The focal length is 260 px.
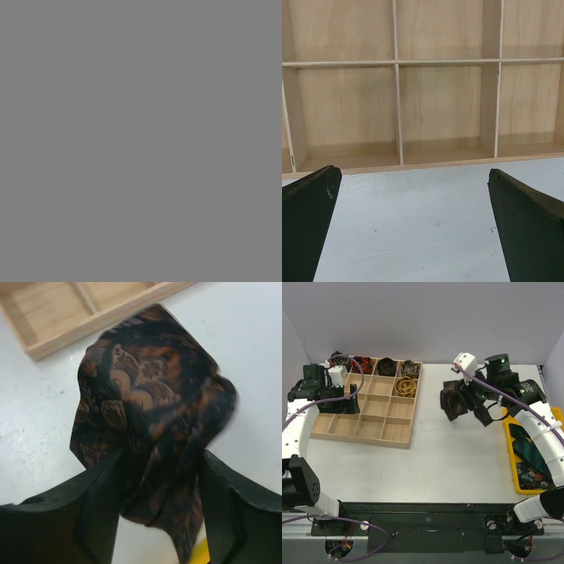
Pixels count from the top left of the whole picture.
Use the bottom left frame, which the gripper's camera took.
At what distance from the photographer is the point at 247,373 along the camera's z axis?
1.484 ft

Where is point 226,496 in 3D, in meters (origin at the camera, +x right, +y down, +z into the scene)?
(0.028, 0.024, 0.081)

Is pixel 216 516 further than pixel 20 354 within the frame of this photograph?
No

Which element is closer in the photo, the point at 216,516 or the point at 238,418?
the point at 216,516

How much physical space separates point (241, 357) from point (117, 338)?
0.37m

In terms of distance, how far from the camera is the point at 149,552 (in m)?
0.43

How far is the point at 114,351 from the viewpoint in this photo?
5.55 inches

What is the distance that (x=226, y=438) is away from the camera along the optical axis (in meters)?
0.45

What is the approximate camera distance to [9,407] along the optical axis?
41.6cm

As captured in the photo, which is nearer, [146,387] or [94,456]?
[146,387]

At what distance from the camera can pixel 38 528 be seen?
5.1cm

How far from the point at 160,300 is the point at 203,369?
351 mm

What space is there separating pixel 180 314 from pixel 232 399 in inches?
13.96

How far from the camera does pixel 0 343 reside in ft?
1.37

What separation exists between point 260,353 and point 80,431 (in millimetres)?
415

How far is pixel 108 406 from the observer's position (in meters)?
0.14

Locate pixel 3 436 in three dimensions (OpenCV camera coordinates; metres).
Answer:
(-0.211, 0.021, 0.414)
